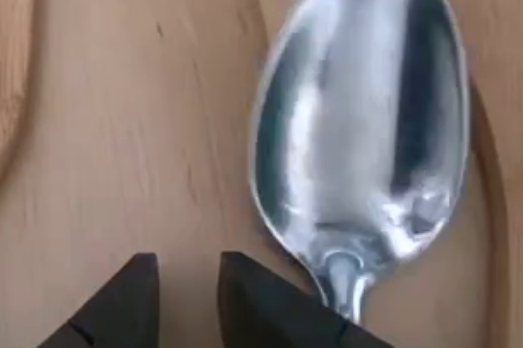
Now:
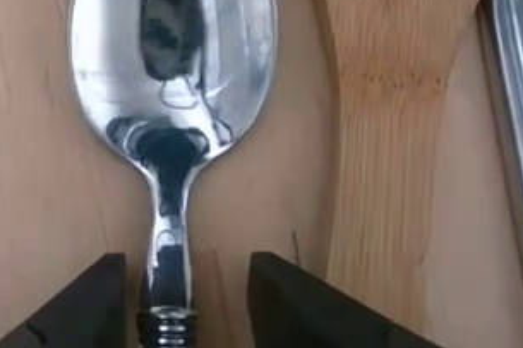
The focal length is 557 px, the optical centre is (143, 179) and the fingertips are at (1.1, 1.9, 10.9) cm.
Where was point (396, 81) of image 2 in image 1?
out of view
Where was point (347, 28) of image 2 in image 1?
[512, 140]
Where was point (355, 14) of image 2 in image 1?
[521, 126]
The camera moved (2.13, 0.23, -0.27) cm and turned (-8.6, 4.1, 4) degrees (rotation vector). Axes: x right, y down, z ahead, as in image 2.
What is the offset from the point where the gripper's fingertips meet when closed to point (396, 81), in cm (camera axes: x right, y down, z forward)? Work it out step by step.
Same point in image 1: out of view, so can't triangulate
Depth by eye ≈ 10.9 cm
Right of the camera = (x − centre x) × depth / focal length = (396 − 143) × 10.9 / 557 = 5.0 cm
Down from the camera = (y − centre y) × depth / focal length = (81 − 179) × 10.9 / 557 = -1.9 cm
From the fingertips = (right, down, depth) − fingertips = (5.0, -1.9, 10.9) − (1.1, 1.9, 10.9) = (3.9, -3.8, 0.0) cm
Between the fingers? no
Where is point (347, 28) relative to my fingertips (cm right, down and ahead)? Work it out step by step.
Same point in image 1: (512, 140)
Lens distortion: small
Corrected for the turn = (512, 140) rotated by (8.6, -4.1, -4) degrees = (459, 34)
Shift in x = 459 − 347 = 112 px
Pixels from centre = 459 − 143 = 316 px
Depth = (focal length × move right − pixels from centre × move ahead) / shift = (557 × 2.13 − 316 × (-0.27)) / 112 = (1186.41 − (-85.32)) / 112 = 1271.73 / 112 = 11.4 cm
Right of the camera = (x − centre x) × depth / focal length = (347 − 143) × 11.4 / 557 = 4.2 cm
Down from the camera = (y − centre y) × depth / focal length = (28 − 179) × 11.4 / 557 = -3.1 cm
From the fingertips = (right, down, depth) − fingertips = (4.2, -3.1, 11.4) − (1.1, 1.9, 10.9) = (3.1, -5.0, 0.5) cm
Between the fingers? no
